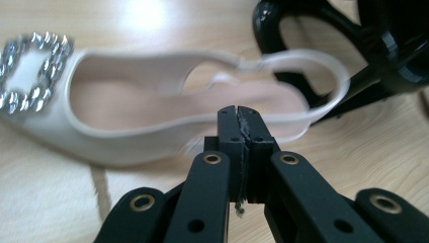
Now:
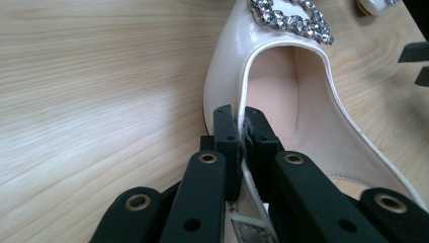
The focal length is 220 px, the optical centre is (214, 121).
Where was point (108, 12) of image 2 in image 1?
hidden
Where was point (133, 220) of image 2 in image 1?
on the gripper
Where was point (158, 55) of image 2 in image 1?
hidden
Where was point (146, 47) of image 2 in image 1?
hidden
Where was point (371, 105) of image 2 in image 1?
out of view
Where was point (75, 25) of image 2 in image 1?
hidden
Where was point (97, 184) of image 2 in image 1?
out of view
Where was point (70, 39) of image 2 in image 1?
hidden
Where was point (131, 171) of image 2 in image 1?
out of view
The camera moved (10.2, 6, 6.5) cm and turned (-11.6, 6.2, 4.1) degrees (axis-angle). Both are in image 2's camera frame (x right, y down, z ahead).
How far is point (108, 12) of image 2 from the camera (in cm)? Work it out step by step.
Same point in image 1: hidden, so can't triangulate
Depth by eye ≈ 16.1 cm
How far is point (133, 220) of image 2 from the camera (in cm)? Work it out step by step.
Same point in image 1: it moves with the camera, so can't triangulate
Depth by eye ≈ 5.3 cm
